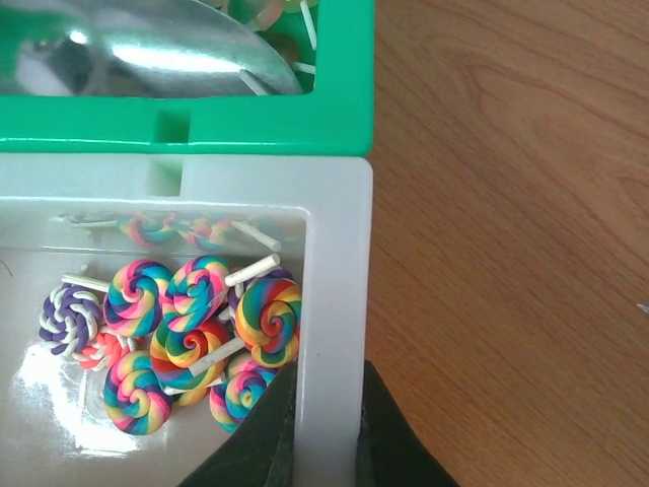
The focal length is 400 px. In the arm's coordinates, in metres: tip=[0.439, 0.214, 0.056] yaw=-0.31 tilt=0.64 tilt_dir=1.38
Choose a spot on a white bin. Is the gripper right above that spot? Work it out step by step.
White bin: pixel (59, 440)
Where the gripper would land: (329, 383)
Error right in the image ≈ -0.100 m
Error up in the image ≈ -0.029 m
Image right, in the arm's axes = (cos(yaw), sin(yaw)) = (cos(-0.31), sin(-0.31)) = (0.952, -0.305)
Image up, in the arm's axes = (-sin(yaw), cos(yaw)) = (0.305, 0.952)
Move = error right × image right + error up × image up = -0.100 × (0.952, -0.305) + (-0.029) × (0.305, 0.952) = (-0.104, 0.003) m
Target = tip + move = (0.439, 0.214) + (-0.104, 0.003) = (0.335, 0.217) m
Length of the move = √((-0.104)² + 0.003²) = 0.104 m
Lined up (within 0.02 m)? 0.104 ≥ 0.02, so no
